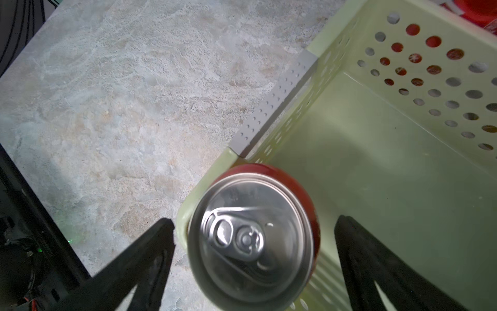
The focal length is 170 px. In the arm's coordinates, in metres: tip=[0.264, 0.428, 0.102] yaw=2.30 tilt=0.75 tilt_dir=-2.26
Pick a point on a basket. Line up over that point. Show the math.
Basket: at (430, 89)
Where the gripper would land: (264, 231)
Gap right in the image ~ 0.141 m
Gap up in the image ~ 0.110 m
Image right, in the arm's axes = (cos(yaw), sin(yaw)) = (cos(2.30), sin(2.30)) = (-0.666, 0.746)
Image up, in the arm's axes = (-sin(yaw), cos(yaw)) = (-0.746, -0.666)
Move = gap right * image right + gap up * image up = 0.141 * (-0.666, 0.746) + 0.110 * (-0.746, -0.666) = (-0.176, 0.032) m
Goal = tip + move = (0.264, 0.428) + (-0.176, 0.032) = (0.088, 0.460) m
Length of the move = sqrt((-0.176)**2 + 0.032**2) = 0.179 m
Lined up before moving (within 0.02 m)? 0.179 >= 0.02, so no
